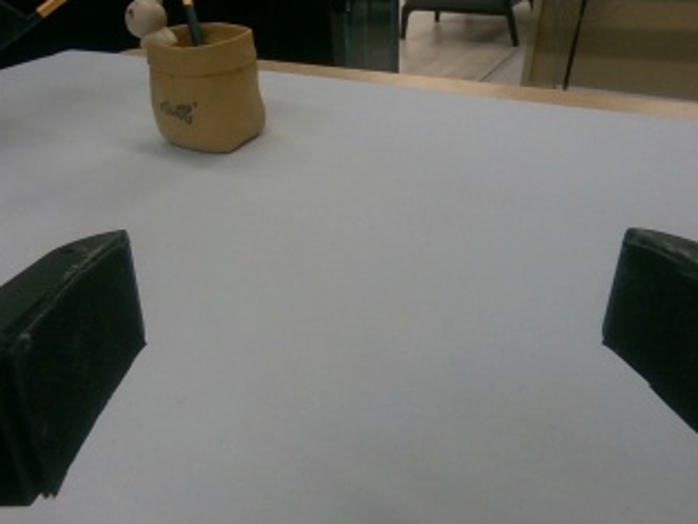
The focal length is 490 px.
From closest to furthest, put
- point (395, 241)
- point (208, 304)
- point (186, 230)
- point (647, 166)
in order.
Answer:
point (208, 304), point (395, 241), point (186, 230), point (647, 166)

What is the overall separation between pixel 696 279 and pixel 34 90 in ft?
2.090

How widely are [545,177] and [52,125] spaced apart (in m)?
0.420

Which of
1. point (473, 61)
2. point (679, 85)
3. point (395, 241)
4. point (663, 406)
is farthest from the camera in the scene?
point (473, 61)

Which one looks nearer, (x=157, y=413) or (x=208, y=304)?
(x=157, y=413)

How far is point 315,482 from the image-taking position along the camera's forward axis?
15.7 cm

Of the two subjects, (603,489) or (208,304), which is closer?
(603,489)

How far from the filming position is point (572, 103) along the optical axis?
0.447 metres

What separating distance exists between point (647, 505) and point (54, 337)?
164 mm

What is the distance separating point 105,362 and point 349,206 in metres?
0.223

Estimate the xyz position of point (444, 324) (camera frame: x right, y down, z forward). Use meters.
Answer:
(0.041, 0.027, 0.210)

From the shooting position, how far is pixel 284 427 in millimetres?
174

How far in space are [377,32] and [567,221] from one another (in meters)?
2.008

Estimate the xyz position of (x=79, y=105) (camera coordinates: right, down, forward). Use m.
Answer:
(-0.269, -0.156, 0.473)

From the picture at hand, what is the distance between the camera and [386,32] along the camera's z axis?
83.02 inches

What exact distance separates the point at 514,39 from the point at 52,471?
144.17 inches

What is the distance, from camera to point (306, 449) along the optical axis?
167 millimetres

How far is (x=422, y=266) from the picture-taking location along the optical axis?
243mm

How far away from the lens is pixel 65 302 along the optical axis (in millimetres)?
68

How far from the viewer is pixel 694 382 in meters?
0.073

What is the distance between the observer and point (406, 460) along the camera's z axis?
0.161 metres

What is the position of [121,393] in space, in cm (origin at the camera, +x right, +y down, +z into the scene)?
(-9.0, 5.2, 19.0)
